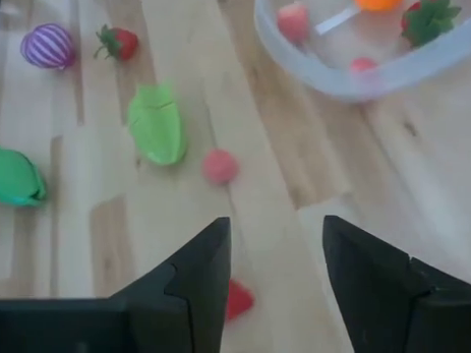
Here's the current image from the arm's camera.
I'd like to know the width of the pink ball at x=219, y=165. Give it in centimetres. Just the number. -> 2.7
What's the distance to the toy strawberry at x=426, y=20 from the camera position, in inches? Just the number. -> 9.6
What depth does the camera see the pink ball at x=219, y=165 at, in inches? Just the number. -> 10.3
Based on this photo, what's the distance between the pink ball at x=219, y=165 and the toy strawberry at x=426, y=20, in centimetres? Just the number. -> 18.9
